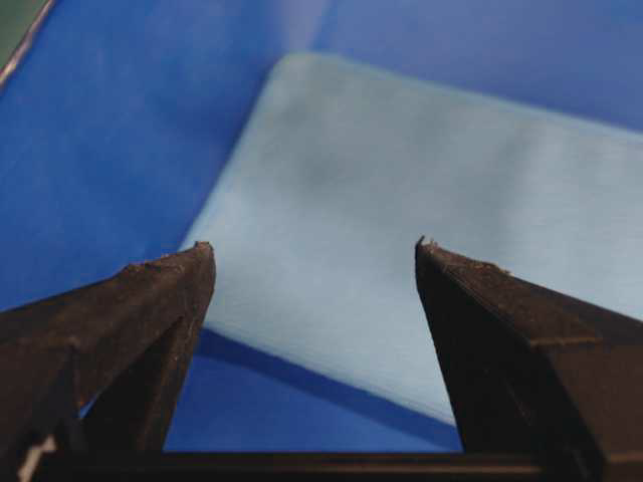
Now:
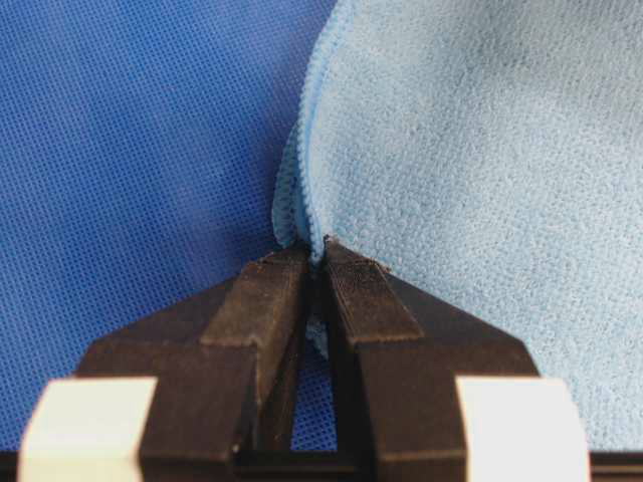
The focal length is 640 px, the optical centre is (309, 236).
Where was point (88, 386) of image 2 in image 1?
moved
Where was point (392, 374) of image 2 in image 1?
on the gripper
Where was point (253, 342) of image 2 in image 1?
on the gripper
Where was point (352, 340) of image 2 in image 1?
on the gripper
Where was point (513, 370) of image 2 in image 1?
on the gripper
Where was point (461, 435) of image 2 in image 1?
on the gripper
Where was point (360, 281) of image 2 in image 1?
on the gripper
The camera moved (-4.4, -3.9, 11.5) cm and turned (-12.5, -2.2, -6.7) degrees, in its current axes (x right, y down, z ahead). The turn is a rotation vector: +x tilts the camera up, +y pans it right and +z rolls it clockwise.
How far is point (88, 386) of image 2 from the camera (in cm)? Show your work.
Match in image 1: it moved, so can't triangulate
Depth by eye ≈ 7.7 cm
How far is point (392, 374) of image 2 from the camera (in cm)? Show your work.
Match in image 1: it moves with the camera, so can't triangulate
Depth by eye ≈ 8.1 cm
